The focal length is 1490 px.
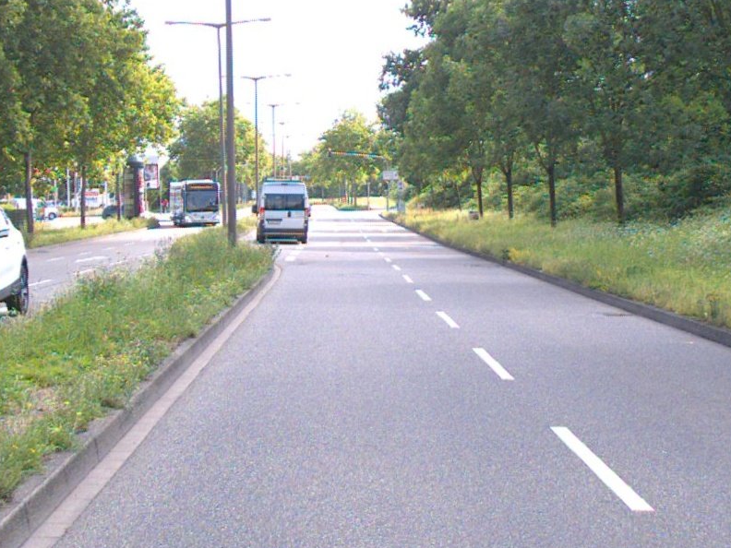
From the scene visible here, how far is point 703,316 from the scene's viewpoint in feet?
63.5

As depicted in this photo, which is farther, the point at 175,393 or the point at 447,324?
the point at 447,324

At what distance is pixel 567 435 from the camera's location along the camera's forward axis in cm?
1025

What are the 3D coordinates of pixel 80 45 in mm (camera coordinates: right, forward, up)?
(-11421, 59524, 8724)

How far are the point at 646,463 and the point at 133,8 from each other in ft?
214

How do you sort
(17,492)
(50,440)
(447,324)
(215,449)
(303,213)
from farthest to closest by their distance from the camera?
1. (303,213)
2. (447,324)
3. (215,449)
4. (50,440)
5. (17,492)

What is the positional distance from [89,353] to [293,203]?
165ft

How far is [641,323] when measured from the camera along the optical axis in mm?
20433

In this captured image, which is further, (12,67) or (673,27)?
(12,67)

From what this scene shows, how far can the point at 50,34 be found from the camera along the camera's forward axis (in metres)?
57.4

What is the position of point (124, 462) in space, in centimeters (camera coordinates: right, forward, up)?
(-144, 899, -107)

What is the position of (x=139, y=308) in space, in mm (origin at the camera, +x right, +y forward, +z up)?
(-2554, 16930, -366)

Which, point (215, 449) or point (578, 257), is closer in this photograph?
point (215, 449)

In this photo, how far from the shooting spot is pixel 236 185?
39801 mm

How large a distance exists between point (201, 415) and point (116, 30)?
164ft

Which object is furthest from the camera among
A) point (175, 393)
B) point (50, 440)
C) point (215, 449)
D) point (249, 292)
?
point (249, 292)

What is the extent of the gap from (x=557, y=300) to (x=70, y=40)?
36.4 meters

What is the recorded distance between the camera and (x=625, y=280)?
2507 cm

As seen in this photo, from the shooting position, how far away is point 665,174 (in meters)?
53.5

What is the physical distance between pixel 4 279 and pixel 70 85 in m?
39.5

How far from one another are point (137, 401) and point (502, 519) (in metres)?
3.87

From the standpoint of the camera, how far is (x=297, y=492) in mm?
8243

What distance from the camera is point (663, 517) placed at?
7.62 meters
